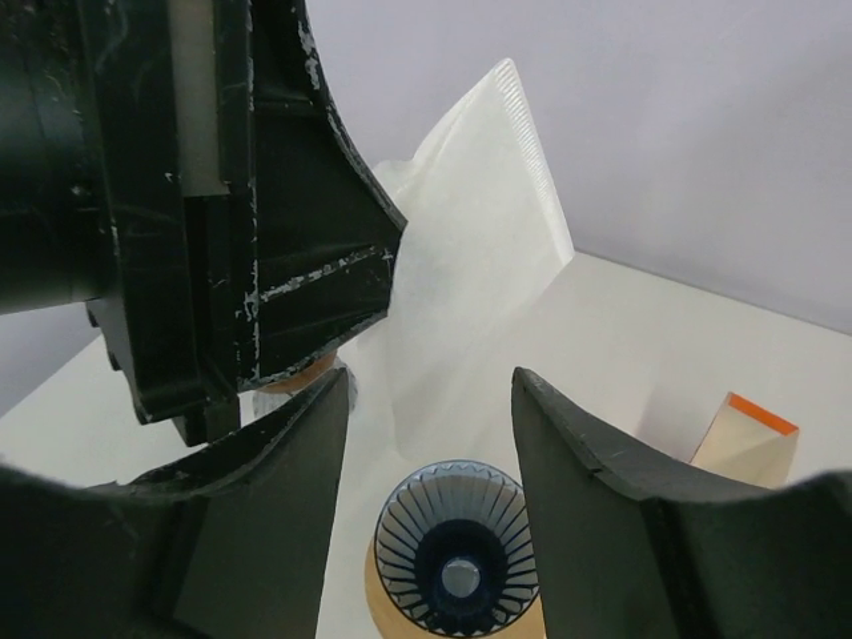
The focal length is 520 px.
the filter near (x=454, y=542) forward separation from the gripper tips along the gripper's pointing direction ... 2 centimeters
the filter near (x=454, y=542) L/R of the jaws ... right
